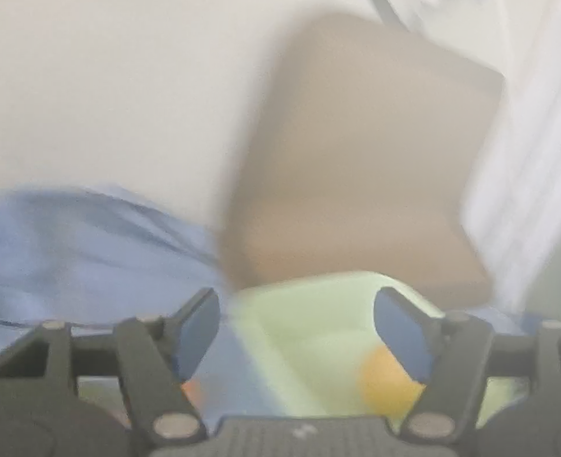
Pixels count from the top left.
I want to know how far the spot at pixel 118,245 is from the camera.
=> 0.393 metres
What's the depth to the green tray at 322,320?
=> 0.367 metres
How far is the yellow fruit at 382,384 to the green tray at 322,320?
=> 0.093 metres
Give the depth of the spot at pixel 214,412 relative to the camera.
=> 0.282 metres
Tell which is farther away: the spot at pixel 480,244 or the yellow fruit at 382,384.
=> The spot at pixel 480,244
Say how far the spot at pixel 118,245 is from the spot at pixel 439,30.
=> 0.417 metres
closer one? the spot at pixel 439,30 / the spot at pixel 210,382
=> The spot at pixel 210,382
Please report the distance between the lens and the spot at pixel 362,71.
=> 0.391 metres
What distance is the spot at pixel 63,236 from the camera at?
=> 0.362 metres
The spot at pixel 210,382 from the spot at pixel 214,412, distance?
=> 0.028 metres
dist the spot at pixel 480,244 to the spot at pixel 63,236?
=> 0.595 metres
